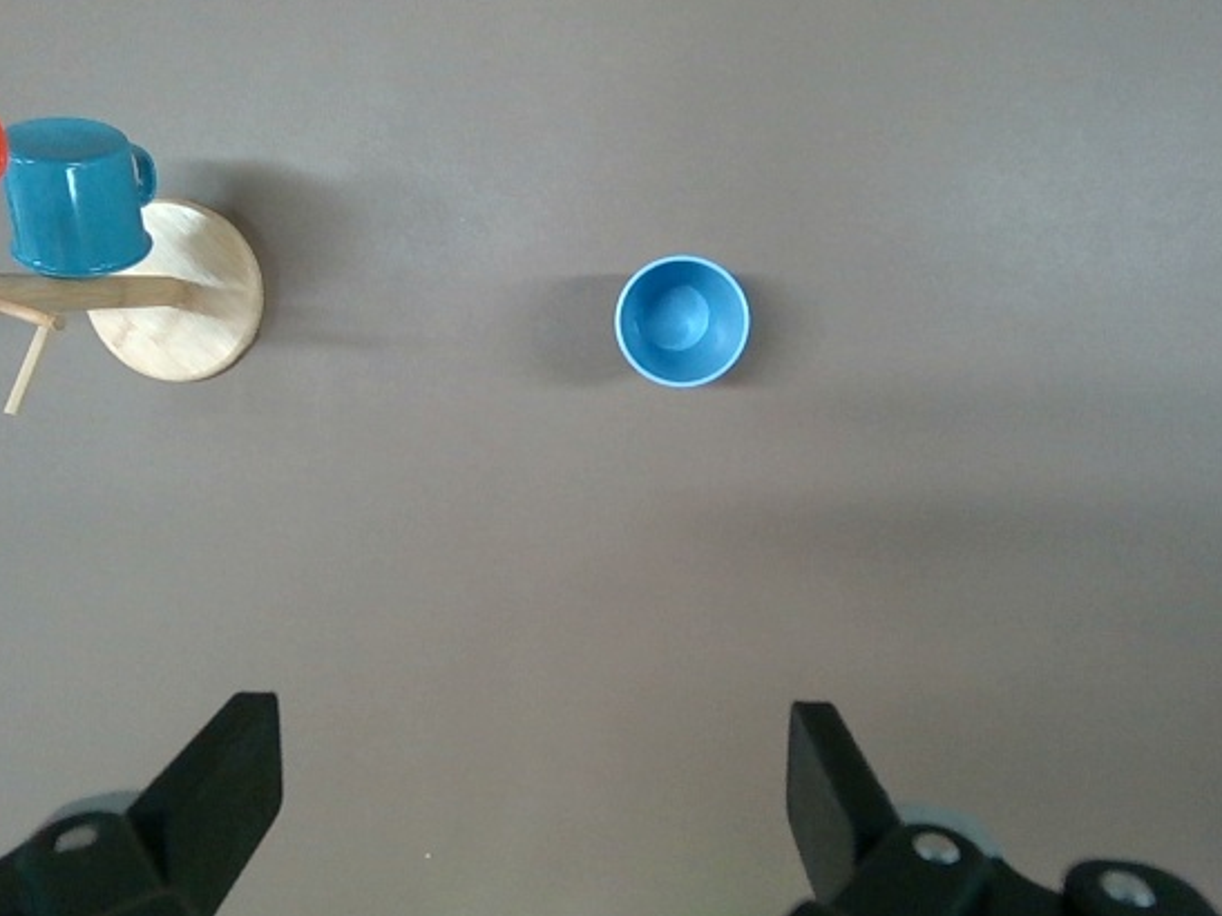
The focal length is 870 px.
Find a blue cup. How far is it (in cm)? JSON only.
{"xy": [79, 179], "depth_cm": 47.2}
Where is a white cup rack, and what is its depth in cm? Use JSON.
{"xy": [177, 313], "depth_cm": 62.5}
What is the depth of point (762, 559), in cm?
64.6
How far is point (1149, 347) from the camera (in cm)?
60.7
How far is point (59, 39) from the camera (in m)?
0.611
